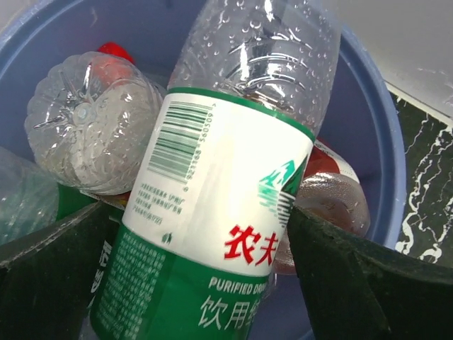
Question: which way should the bin @ [64, 27] move sideways to be horizontally centered in the image? one word please.
Answer: Right.

Question: Is the green label @ [168, 297] at a distance of more than 9 cm from the gripper's fingertips, in a straight line? True or false?
Answer: False.

Question: Which way does the green label @ [168, 297] have to go in the picture to reach the bin @ [64, 27]? Up or down?
Answer: Up.

Question: which direction in depth does the green label @ [168, 297] travel to get to the bin @ [64, 27]: farther from the camera or closer to it?
Answer: Farther.

